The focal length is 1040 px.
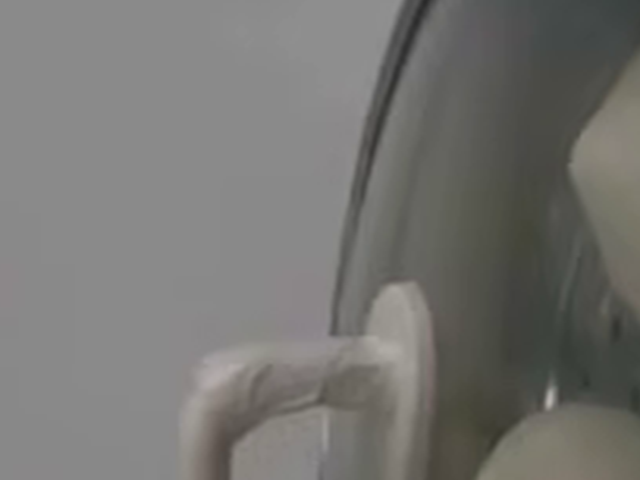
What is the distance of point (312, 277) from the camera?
0.52 metres

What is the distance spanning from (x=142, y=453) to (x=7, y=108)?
17.6cm

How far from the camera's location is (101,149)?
49.3 cm

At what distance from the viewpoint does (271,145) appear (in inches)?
20.40

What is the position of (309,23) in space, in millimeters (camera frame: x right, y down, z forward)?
(-9, -106, 535)

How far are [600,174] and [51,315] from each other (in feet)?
0.96

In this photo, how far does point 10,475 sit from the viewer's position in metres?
0.46

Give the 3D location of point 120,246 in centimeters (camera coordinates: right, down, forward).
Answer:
(-9.5, 0.3, 48.8)

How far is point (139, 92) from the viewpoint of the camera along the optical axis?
50.4cm

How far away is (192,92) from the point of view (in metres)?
0.51

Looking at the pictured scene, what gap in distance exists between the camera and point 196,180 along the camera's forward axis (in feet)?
1.65

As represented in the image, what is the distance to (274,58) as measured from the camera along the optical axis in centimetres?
52.6

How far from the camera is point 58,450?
1.521ft

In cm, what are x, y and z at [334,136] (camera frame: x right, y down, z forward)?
(0.4, -5.0, 53.1)
